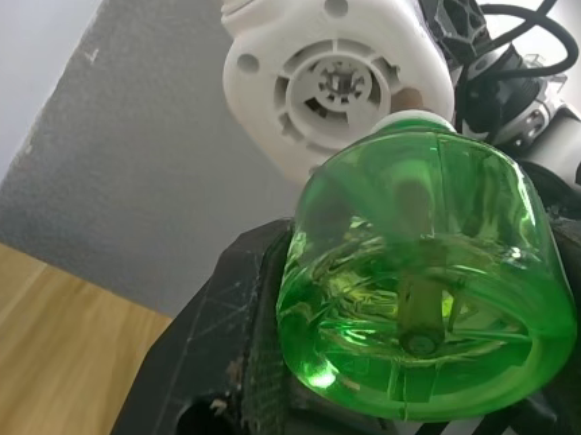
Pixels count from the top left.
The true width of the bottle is 0.042 m.
